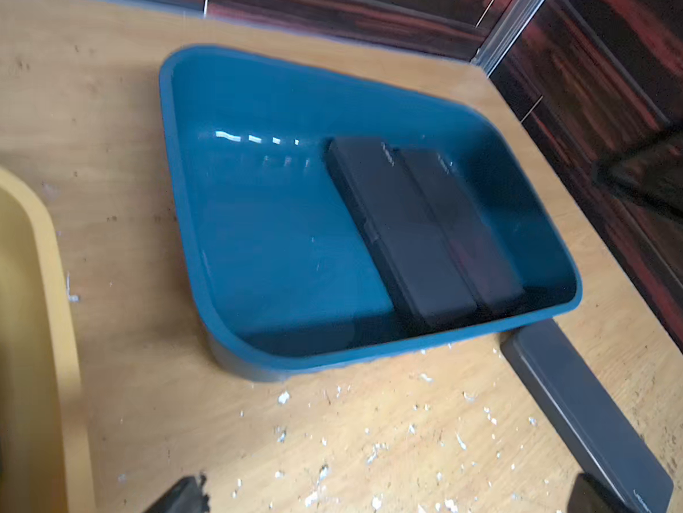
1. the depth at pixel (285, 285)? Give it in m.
Around 0.309m.
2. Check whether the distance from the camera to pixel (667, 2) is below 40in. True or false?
True.
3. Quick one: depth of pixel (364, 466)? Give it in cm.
About 26.2cm.
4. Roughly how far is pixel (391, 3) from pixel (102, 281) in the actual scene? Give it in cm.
That's roughly 52.4cm.
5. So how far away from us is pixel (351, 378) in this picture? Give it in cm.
29.2cm or so.
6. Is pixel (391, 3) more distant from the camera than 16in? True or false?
True.
